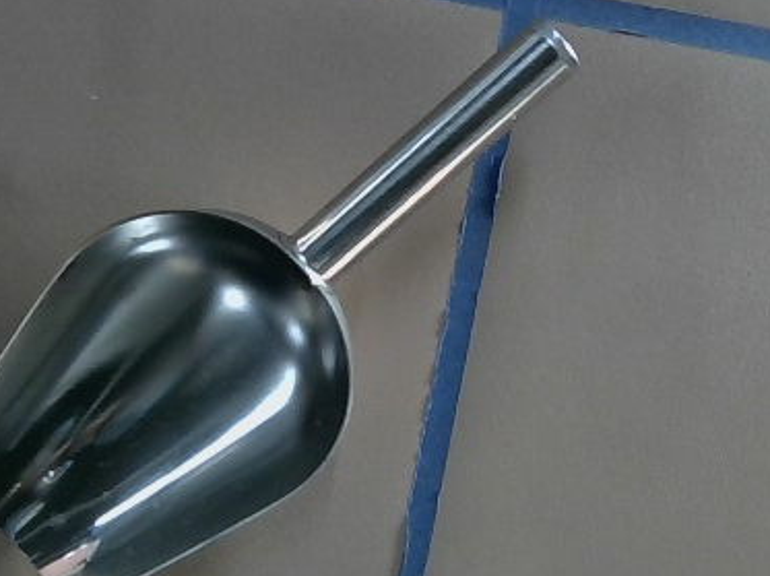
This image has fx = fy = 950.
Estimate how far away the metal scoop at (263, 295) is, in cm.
30.2
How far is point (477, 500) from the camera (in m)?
0.332
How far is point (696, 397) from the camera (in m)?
0.328
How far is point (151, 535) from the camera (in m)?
0.308
